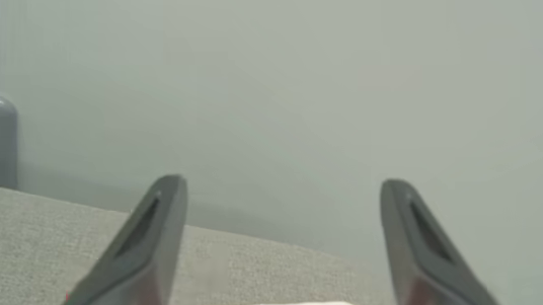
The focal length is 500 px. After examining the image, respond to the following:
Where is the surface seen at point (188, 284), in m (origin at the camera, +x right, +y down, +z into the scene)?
(-0.051, 0.080, 0.303)

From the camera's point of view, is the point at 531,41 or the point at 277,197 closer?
the point at 531,41

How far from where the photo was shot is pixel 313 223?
0.695m

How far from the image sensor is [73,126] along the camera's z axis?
60.0 cm

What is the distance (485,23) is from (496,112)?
11.5 cm

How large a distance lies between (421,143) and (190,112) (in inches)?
11.08

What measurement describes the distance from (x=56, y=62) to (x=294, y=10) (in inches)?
10.38

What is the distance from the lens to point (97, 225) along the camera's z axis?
12.59 inches

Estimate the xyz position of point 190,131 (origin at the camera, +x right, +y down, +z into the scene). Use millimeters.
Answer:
(-97, -26, 601)

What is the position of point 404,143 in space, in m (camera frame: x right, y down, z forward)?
(0.163, -0.012, 0.605)

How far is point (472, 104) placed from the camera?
0.565 metres

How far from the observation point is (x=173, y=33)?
1.718ft

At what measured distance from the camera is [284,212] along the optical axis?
2.236 feet

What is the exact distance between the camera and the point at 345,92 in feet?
1.850

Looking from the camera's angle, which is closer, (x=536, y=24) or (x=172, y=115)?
(x=536, y=24)

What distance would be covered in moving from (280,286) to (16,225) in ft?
0.543

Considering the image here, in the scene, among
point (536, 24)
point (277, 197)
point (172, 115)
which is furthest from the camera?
point (277, 197)

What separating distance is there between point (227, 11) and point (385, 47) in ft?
0.557

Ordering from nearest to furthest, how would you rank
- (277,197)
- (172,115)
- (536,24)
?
(536,24) < (172,115) < (277,197)

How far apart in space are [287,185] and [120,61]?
25.7 centimetres

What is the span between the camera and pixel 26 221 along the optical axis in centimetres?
30.2

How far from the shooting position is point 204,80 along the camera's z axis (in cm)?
55.8
